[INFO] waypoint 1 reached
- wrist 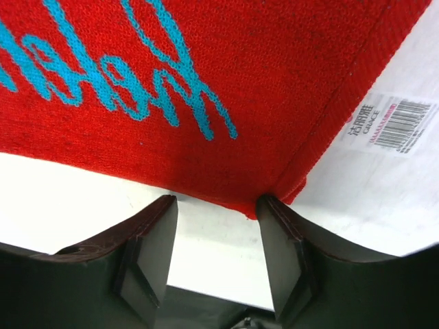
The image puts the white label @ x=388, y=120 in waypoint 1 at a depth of 11.4 centimetres.
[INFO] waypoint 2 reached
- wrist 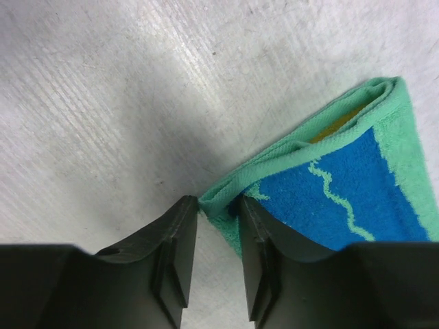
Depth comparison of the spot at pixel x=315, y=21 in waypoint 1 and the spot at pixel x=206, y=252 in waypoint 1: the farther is the spot at pixel x=206, y=252 in waypoint 1.
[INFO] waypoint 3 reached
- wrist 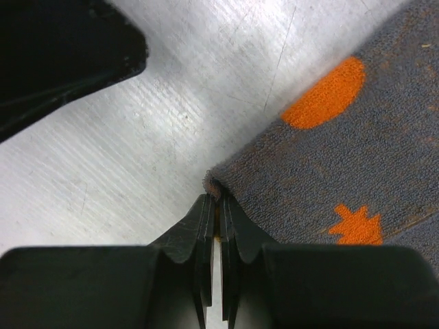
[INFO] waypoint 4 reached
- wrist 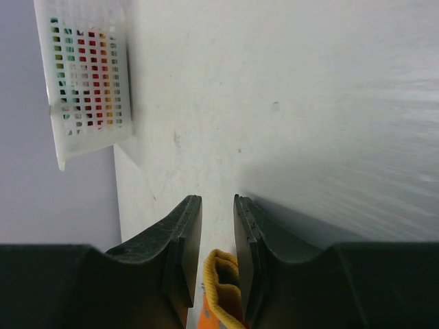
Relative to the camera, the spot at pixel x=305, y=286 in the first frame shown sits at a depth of 7.1 centimetres.
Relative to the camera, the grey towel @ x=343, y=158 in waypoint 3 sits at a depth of 13.5 centimetres.
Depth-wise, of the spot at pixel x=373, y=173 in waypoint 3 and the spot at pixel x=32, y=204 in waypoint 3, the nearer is the spot at pixel x=373, y=173 in waypoint 3.
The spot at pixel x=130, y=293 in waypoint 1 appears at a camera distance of 7.4 centimetres.
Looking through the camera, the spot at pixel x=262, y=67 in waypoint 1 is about 10.0 centimetres away.
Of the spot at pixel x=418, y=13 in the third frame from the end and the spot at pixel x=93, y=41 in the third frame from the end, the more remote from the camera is the spot at pixel x=418, y=13 in the third frame from the end.
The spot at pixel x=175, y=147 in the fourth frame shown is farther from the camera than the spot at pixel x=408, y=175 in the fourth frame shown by 17.8 centimetres.
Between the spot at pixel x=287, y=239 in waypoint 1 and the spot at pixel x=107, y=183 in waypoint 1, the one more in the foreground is the spot at pixel x=287, y=239 in waypoint 1.
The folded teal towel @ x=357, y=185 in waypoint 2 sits 15.6 centimetres from the camera.
